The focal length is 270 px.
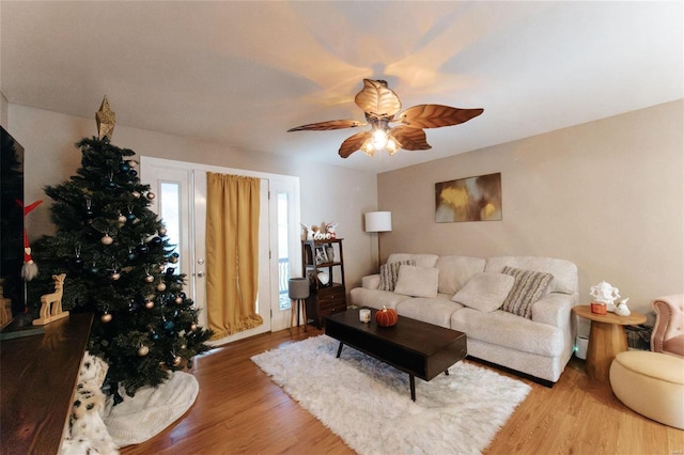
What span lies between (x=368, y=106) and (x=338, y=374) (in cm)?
229

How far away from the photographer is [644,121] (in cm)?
261

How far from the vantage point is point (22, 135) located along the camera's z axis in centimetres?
225

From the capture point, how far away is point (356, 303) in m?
3.99

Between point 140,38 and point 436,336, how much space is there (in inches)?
114

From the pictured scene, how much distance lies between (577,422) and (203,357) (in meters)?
3.33

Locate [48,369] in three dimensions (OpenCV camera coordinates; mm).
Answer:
(-1136, 548, 1059)

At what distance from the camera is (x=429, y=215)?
14.3ft

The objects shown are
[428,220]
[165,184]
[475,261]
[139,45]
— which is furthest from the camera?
[428,220]

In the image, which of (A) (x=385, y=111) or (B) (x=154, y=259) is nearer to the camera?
(A) (x=385, y=111)

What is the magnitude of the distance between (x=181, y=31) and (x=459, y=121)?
1722 mm

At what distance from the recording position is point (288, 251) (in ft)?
12.9

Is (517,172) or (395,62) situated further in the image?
(517,172)

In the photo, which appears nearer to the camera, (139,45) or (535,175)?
(139,45)

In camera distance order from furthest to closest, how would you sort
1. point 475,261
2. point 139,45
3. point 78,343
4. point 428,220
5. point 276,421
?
point 428,220 → point 475,261 → point 276,421 → point 139,45 → point 78,343

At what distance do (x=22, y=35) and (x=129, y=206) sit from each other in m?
1.09

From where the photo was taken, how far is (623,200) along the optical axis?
273cm

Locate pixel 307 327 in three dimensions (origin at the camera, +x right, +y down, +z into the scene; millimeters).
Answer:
(-492, 1415, 3871)

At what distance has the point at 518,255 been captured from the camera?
3434 millimetres

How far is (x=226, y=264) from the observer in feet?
10.9

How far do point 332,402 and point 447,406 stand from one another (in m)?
0.87

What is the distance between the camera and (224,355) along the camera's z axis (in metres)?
3.04

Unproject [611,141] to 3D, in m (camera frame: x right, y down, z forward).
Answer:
(2.75, -0.88, 2.79)
